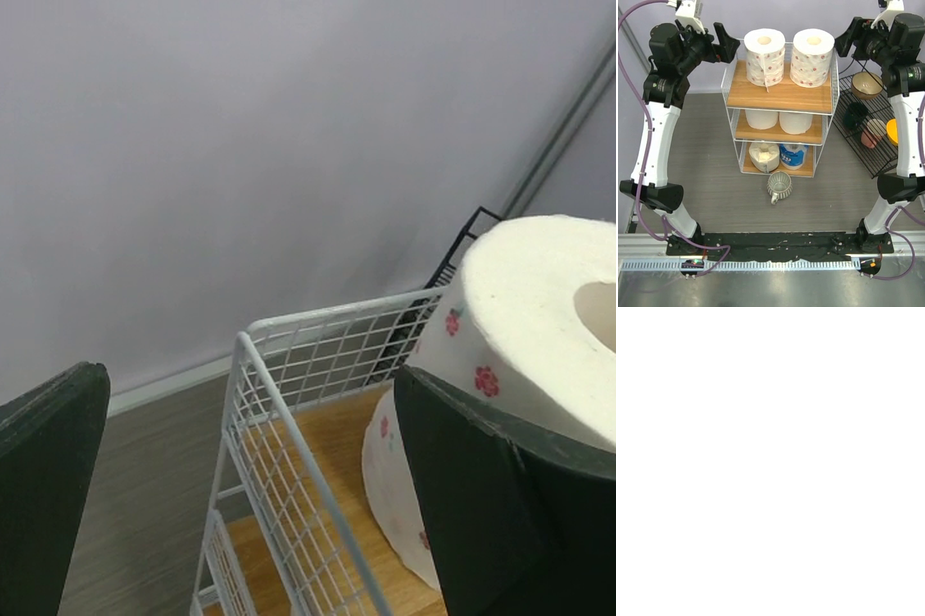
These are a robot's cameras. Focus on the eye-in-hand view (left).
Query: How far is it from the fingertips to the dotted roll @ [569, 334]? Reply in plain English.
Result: Close to 9.4 centimeters.
